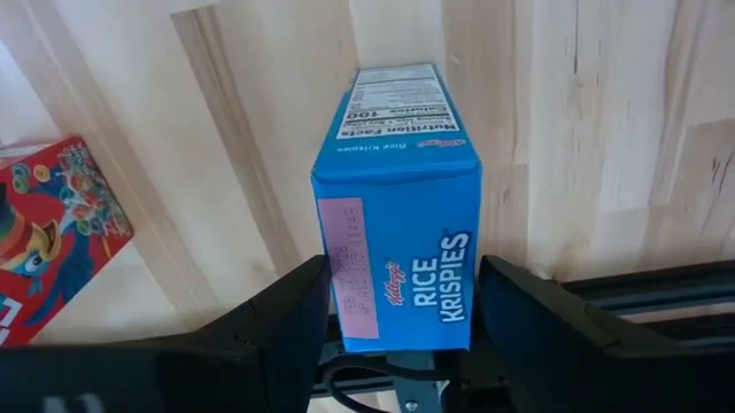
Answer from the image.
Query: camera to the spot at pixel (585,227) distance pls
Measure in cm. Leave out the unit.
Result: 20.9
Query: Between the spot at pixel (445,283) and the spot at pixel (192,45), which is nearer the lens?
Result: spot at pixel (445,283)
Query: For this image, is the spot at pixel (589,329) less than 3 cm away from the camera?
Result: No.
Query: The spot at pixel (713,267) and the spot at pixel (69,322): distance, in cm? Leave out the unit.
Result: 41.4
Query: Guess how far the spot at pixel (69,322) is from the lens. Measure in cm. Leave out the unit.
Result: 24.4
